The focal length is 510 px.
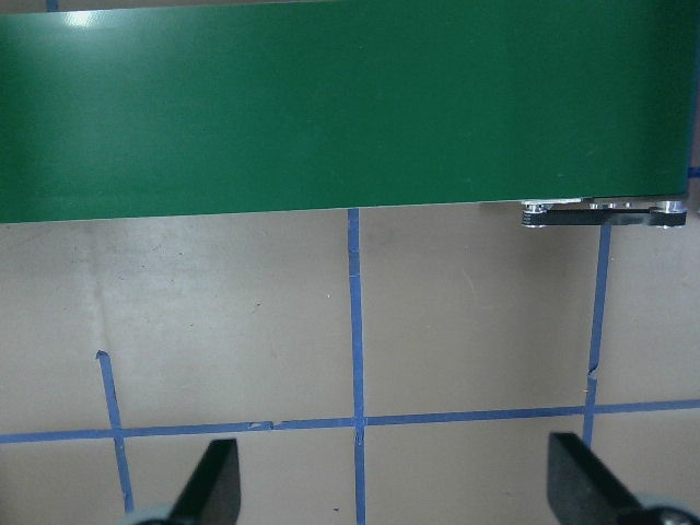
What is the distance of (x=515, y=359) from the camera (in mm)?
509

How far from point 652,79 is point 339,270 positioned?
297 millimetres

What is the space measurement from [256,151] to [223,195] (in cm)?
4.3

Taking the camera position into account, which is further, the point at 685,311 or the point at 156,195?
the point at 685,311

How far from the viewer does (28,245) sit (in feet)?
1.532

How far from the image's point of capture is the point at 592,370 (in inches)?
20.28

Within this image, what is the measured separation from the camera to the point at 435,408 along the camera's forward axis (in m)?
0.520

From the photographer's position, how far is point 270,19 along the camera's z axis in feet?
1.197

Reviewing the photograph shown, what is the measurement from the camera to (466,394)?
51.7 cm

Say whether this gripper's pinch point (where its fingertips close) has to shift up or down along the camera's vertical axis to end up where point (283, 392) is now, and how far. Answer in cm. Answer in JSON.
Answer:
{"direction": "down", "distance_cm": 7.2}

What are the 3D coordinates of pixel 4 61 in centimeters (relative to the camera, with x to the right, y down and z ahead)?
(-25.3, -14.6, 36.8)

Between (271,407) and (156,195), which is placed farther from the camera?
(271,407)

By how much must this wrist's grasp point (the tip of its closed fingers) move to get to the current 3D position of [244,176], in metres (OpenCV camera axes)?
(-0.095, -0.124, 0.231)

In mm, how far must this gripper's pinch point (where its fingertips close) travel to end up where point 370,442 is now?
389

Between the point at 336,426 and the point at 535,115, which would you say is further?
the point at 336,426

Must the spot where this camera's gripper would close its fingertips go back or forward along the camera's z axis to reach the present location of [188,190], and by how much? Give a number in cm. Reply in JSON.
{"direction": "forward", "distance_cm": 23.3}

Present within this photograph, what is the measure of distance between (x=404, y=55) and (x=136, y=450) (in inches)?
17.96

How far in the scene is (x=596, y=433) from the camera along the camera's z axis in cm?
53.3

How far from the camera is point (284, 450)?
526 millimetres

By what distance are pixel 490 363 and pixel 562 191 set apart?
19.5cm

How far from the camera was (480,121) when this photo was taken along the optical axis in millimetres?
383

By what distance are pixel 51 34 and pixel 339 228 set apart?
0.267 m

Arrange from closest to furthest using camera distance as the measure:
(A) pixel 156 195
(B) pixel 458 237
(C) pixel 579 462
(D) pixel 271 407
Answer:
(C) pixel 579 462, (A) pixel 156 195, (B) pixel 458 237, (D) pixel 271 407

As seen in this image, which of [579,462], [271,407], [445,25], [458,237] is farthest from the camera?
[271,407]

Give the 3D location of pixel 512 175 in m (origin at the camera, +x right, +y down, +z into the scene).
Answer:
(0.124, -0.067, 0.393)

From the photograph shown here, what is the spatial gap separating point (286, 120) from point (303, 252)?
0.443ft

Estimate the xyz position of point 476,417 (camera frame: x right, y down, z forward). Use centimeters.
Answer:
(12.7, 15.9, 52.3)
